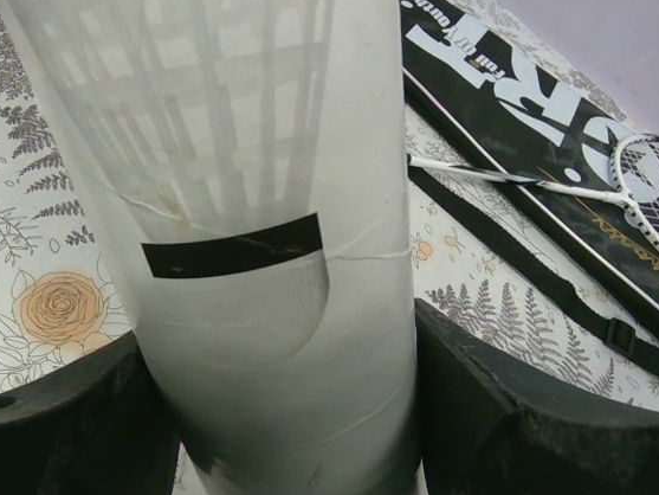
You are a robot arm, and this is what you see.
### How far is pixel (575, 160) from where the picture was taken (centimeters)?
Roughly 46 centimeters from the viewpoint.

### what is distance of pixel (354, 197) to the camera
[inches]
Maybe 3 inches.

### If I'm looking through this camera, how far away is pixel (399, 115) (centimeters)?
The camera is 8 centimeters from pixel (399, 115).

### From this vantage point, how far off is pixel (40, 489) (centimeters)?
I'd estimate 6 centimeters.

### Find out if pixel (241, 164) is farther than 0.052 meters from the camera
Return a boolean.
True

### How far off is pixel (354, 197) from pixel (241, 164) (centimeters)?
It comes to 2 centimeters.

